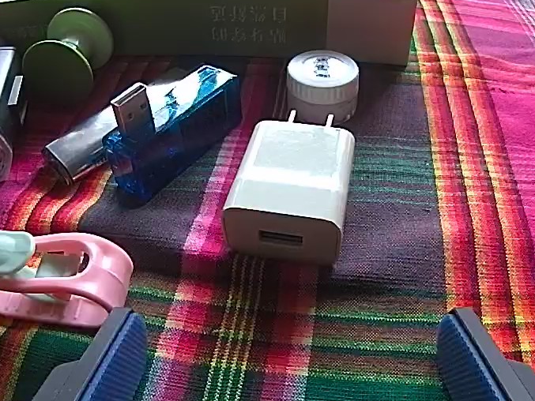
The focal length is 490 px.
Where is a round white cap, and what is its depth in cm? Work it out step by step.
Pixel: (323, 77)
Opposite edges: (284, 83), (358, 90)
Span in pixels = √((358 - 284)² + (90 - 83)²) = 74 px
True span ≈ 2.7 cm
Distance from the camera = focal length × true span / span in pixels = 490 × 2.7 / 74 = 17.9 cm
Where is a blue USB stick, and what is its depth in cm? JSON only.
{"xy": [173, 133], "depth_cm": 15.7}
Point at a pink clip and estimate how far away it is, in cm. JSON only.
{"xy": [54, 275], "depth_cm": 11.4}
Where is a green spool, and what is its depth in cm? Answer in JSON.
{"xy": [70, 58], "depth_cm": 17.7}
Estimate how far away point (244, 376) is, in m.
0.114
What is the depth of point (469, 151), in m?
0.171
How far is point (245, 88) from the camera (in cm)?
19.8
